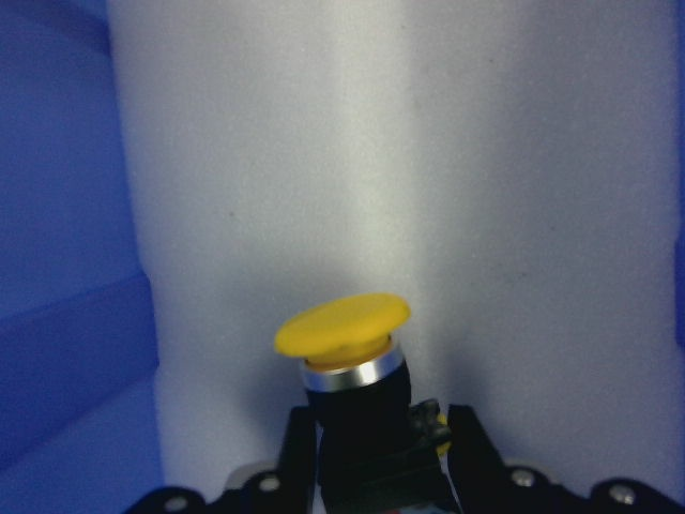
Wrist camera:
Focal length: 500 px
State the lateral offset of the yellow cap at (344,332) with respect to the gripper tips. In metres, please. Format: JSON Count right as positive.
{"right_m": -0.012}
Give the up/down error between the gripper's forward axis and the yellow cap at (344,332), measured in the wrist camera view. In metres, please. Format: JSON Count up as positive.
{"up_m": 0.041}
